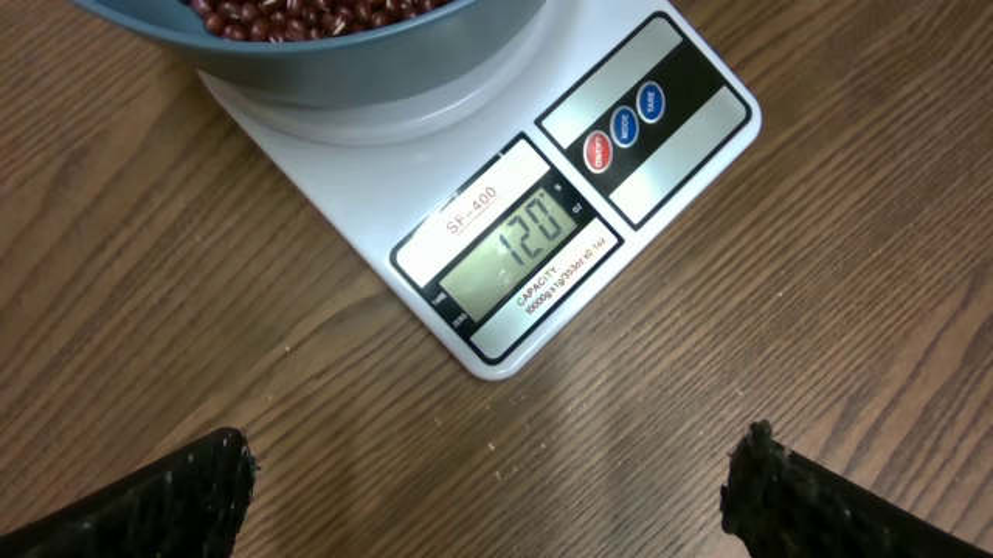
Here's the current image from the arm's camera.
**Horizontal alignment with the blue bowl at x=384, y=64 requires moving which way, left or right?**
left

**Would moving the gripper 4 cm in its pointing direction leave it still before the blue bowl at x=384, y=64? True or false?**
True

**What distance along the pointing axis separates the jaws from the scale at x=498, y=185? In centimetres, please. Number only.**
10.7

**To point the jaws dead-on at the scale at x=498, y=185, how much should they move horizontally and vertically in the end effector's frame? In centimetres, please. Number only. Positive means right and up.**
0.1, 2.3

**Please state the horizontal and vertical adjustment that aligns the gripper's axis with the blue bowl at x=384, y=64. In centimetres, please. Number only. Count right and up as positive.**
-2.7, 6.6

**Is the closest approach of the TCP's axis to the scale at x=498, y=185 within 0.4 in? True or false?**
False

